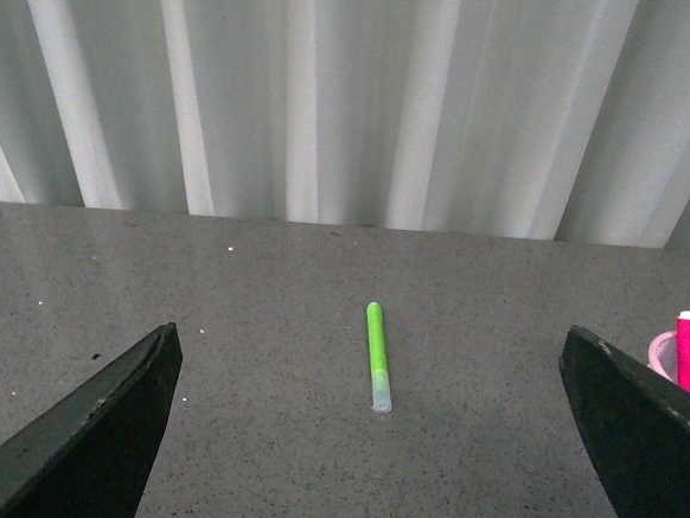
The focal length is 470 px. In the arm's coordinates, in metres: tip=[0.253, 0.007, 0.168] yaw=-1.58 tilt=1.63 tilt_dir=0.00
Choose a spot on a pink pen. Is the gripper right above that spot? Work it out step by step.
Pink pen: at (688, 321)
Going straight down, the gripper lands: below the picture
Offset right in the picture ≈ 0.272 m
Offset up in the picture ≈ 0.211 m
Picture right, in the arm's axes = (cos(yaw), sin(yaw)) = (cos(-1.58), sin(-1.58)) = (-0.009, -1.000)
Picture up, in the arm's axes = (-sin(yaw), cos(yaw)) = (1.000, -0.009)
Move = offset right · picture right + offset up · picture up = 0.272 · (-0.009, -1.000) + 0.211 · (1.000, -0.009) = (0.209, -0.274) m
New position = tip + move = (0.253, 0.007) + (0.209, -0.274) = (0.462, -0.267) m
Length of the move = √(0.209² + (-0.274)²) = 0.345 m
Lined up (within 0.02 m)? 0.345 ≥ 0.02, so no
